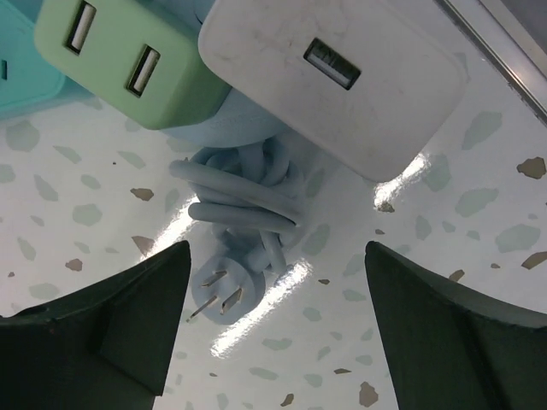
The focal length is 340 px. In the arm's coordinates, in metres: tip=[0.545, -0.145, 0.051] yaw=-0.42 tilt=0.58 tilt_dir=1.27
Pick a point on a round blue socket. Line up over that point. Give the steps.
Round blue socket: at (232, 277)
Spot straight below the gripper: (278, 244)
Offset right in the picture ≈ -0.023 m
Offset up in the picture ≈ -0.019 m
Picture right, in the arm's axes = (cos(yaw), sin(yaw)) = (cos(-0.42), sin(-0.42)) = (0.913, -0.408)
Picture up, in the arm's axes = (-sin(yaw), cos(yaw)) = (0.408, 0.913)
Move = offset right · picture right + offset up · picture up = -0.023 · (0.913, -0.408) + (-0.019) · (0.408, 0.913) = (-0.029, -0.008) m
New position = tip + move = (0.545, -0.145) + (-0.029, -0.008) = (0.516, -0.153) m
Distance to move = √((-0.029)² + (-0.008)²) = 0.030 m
Lined up before moving (within 0.02 m)? 0.030 ≥ 0.02, so no
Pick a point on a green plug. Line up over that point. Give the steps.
Green plug: at (124, 49)
Spot straight below the gripper: (278, 244)
Offset right in the picture ≈ -0.033 m
Offset up in the picture ≈ 0.075 m
Picture right, in the arm's axes = (cos(yaw), sin(yaw)) = (cos(-0.42), sin(-0.42)) = (0.913, -0.408)
Picture up, in the arm's axes = (-sin(yaw), cos(yaw)) = (0.408, 0.913)
Move = offset right · picture right + offset up · picture up = -0.033 · (0.913, -0.408) + 0.075 · (0.408, 0.913) = (0.000, 0.082) m
New position = tip + move = (0.545, -0.145) + (0.000, 0.082) = (0.545, -0.063) m
Distance to move = √(0.000² + 0.082²) = 0.082 m
Lined up before moving (within 0.02 m)? 0.082 ≥ 0.02, so no
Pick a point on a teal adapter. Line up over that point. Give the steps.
Teal adapter: at (32, 85)
Spot straight below the gripper: (278, 244)
Offset right in the picture ≈ -0.106 m
Offset up in the picture ≈ 0.071 m
Picture right, in the arm's axes = (cos(yaw), sin(yaw)) = (cos(-0.42), sin(-0.42)) = (0.913, -0.408)
Picture up, in the arm's axes = (-sin(yaw), cos(yaw)) = (0.408, 0.913)
Move = offset right · picture right + offset up · picture up = -0.106 · (0.913, -0.408) + 0.071 · (0.408, 0.913) = (-0.068, 0.108) m
New position = tip + move = (0.545, -0.145) + (-0.068, 0.108) = (0.477, -0.037) m
Distance to move = √((-0.068)² + 0.108²) = 0.128 m
Lined up before moving (within 0.02 m)? 0.128 ≥ 0.02, so no
